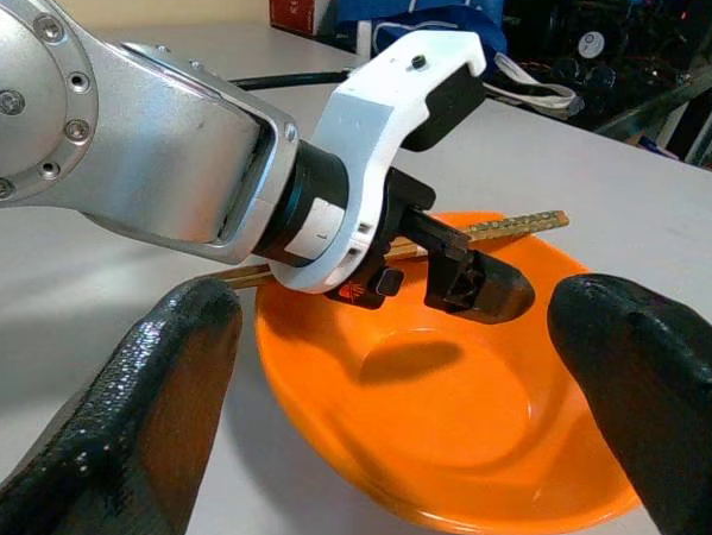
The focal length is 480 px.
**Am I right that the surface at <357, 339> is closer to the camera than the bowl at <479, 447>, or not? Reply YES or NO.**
NO

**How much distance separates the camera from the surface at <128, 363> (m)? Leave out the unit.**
0.066

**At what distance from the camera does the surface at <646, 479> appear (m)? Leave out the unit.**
0.074

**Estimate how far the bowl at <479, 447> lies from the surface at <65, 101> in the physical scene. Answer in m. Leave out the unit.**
0.205

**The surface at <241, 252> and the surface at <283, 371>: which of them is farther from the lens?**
surface at <283, 371>

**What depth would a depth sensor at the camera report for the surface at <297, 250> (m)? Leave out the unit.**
0.164

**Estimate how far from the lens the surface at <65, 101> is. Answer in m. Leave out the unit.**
0.114

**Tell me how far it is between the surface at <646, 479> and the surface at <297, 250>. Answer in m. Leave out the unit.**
0.117

